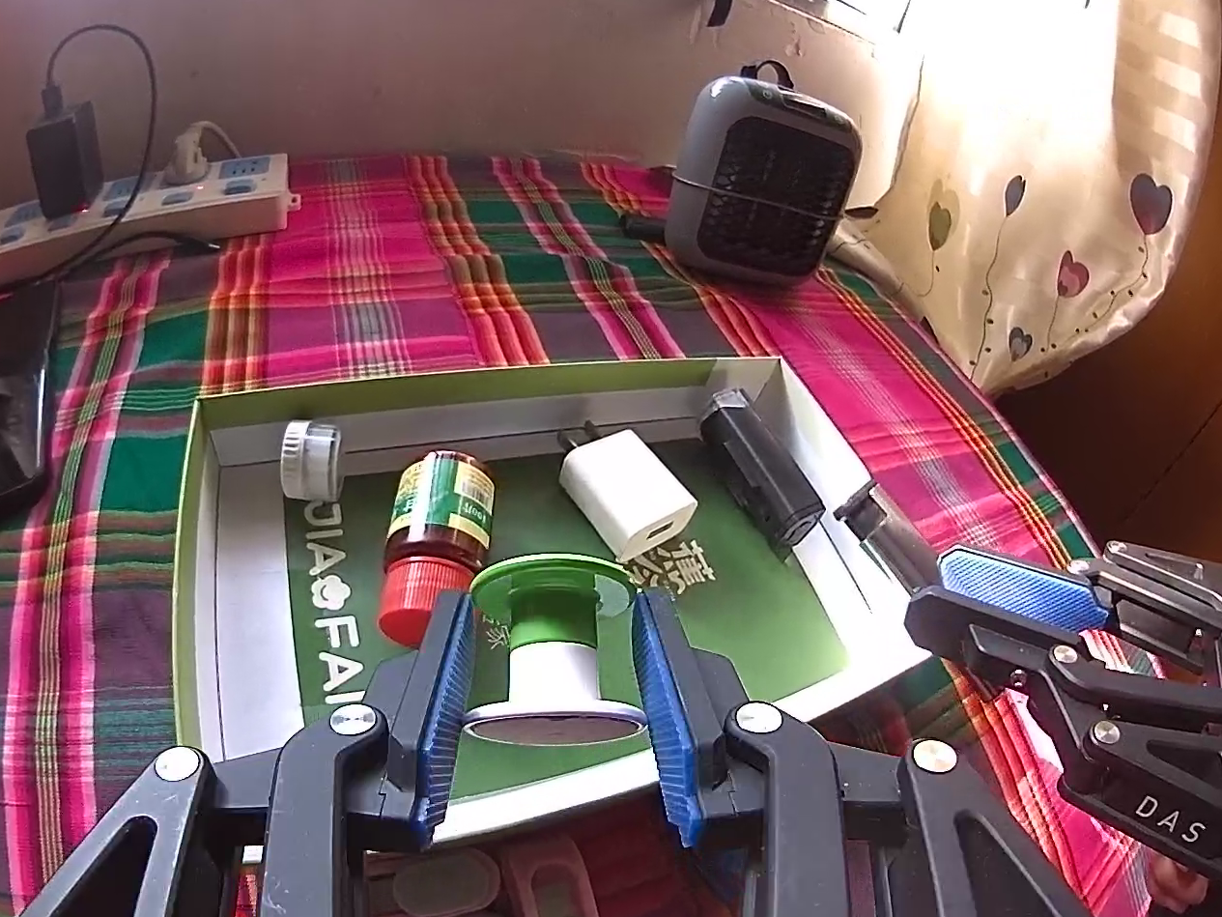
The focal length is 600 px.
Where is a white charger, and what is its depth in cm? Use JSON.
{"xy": [616, 481], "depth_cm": 20.5}
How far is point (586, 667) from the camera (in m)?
0.101
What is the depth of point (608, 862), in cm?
13.8
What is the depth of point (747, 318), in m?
0.337
